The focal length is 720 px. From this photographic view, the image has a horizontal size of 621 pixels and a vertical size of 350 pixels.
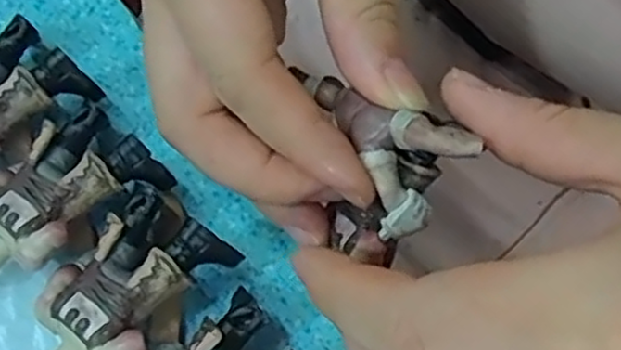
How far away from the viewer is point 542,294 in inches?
5.32

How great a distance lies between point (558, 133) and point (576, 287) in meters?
0.046

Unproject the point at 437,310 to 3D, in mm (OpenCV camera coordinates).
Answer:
(24, 26, 138)

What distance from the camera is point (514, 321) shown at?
0.439ft

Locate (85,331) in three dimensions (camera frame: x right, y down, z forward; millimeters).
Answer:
(-58, 41, 180)

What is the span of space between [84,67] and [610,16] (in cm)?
16.5

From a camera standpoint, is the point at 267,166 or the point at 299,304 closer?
the point at 267,166

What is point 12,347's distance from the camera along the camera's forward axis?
193 mm

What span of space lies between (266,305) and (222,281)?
0.047ft

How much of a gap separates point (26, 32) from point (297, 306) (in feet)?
0.382

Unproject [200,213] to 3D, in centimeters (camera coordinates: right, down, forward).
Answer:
(-3.3, 1.2, 21.5)

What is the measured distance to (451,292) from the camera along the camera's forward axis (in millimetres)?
139

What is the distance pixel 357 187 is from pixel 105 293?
7.1 cm

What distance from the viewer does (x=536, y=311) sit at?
0.439 feet

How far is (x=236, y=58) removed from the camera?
0.547ft

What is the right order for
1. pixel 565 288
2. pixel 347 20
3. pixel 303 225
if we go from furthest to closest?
pixel 303 225, pixel 347 20, pixel 565 288

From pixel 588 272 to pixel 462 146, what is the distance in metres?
0.044

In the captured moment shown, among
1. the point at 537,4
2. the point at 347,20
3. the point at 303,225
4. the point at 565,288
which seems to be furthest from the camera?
the point at 537,4

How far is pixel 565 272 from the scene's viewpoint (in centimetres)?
13.7

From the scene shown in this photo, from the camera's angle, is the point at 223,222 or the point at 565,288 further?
the point at 223,222

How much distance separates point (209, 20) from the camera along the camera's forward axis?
167mm

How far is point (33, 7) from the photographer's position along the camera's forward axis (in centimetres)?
23.9

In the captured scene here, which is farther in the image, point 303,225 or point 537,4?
point 537,4
